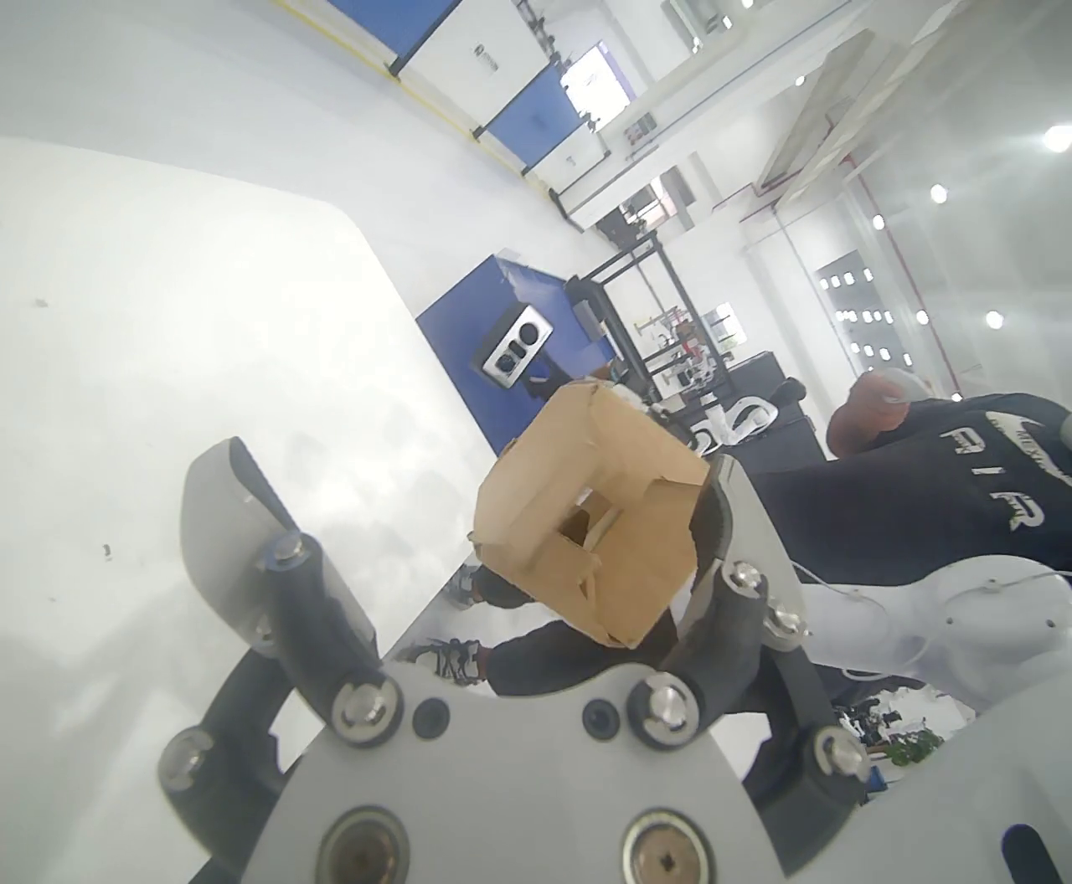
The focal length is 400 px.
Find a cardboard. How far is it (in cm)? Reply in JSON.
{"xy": [623, 495], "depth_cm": 15.6}
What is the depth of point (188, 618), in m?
0.285
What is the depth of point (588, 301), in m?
1.179
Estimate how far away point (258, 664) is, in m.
0.080
